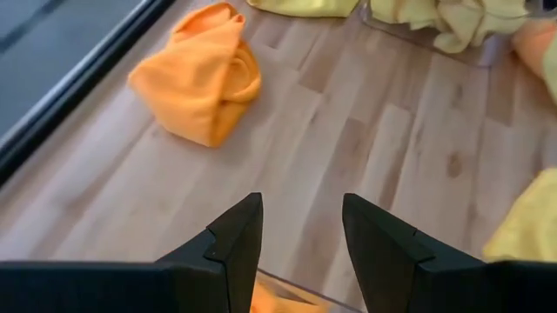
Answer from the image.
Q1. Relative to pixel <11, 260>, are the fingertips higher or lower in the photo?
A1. higher

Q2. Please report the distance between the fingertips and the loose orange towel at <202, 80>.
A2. 27.4 centimeters

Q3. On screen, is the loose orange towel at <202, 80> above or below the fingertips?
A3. above

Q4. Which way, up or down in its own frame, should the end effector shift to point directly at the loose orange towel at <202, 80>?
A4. up

